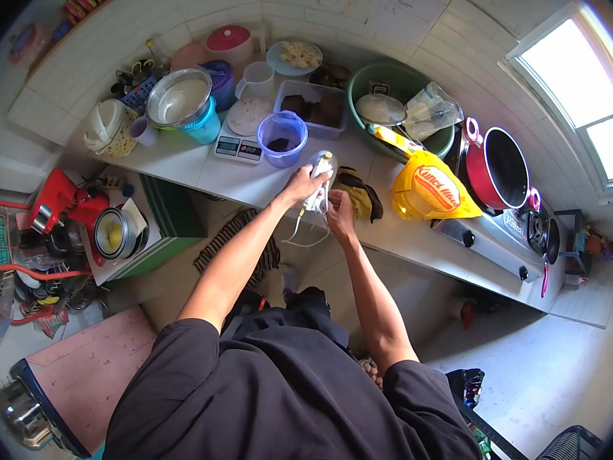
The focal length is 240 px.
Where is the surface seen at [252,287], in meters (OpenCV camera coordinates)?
(-0.325, 0.341, 1.354)

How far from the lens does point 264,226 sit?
428mm

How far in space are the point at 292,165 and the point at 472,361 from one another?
144.3 cm

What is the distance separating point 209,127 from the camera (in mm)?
595

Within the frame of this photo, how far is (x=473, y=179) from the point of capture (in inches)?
22.13

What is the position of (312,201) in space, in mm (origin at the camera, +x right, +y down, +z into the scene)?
(14, -68, 570)

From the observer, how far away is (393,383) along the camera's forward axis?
270 millimetres

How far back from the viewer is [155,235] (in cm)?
77.6

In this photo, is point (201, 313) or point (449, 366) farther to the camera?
point (449, 366)

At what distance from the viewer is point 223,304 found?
0.322 m

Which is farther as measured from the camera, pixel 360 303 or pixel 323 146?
pixel 323 146

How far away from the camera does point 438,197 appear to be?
0.538 m

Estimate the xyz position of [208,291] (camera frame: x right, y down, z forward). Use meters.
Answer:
(-0.140, 0.087, 0.307)

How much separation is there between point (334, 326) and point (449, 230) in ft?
1.551

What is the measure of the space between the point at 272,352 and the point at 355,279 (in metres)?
0.228

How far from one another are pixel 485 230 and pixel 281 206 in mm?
683

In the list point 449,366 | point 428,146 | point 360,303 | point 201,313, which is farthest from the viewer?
point 449,366

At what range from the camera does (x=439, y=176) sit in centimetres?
48.9

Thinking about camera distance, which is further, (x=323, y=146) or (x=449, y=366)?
(x=449, y=366)

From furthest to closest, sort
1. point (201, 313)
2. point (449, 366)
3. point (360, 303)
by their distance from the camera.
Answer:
point (449, 366) > point (360, 303) > point (201, 313)

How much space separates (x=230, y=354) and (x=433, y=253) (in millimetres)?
667

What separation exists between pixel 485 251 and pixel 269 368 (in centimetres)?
80.6

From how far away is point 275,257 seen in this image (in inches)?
54.50
